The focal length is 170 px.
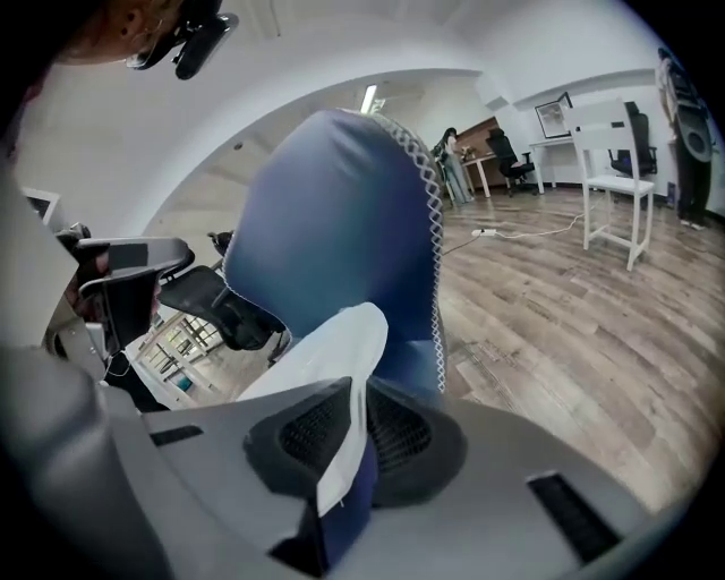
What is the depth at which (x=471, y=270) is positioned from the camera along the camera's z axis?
101.0cm

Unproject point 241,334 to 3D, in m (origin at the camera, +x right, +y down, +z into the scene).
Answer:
(-0.586, 0.208, 0.715)

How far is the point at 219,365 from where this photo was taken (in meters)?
1.486

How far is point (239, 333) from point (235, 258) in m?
0.585

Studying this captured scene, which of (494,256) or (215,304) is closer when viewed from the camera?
(215,304)

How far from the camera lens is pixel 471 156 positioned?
2.663m

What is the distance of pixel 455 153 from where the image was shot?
2.346 meters

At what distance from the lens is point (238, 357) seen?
142.2cm

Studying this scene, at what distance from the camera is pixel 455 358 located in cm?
61.2

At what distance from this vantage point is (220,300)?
20.13 inches

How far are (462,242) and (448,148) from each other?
2289 millimetres

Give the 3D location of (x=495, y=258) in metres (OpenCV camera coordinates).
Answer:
(0.896, -0.223, 0.974)

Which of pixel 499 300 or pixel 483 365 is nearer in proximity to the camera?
pixel 483 365

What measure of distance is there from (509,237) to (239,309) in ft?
5.980

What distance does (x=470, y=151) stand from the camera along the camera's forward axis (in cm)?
260.2

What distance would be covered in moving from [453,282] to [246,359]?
1.785 meters

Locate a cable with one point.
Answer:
[487, 232]

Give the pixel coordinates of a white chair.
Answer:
(617, 160)

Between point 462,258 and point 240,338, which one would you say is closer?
point 240,338
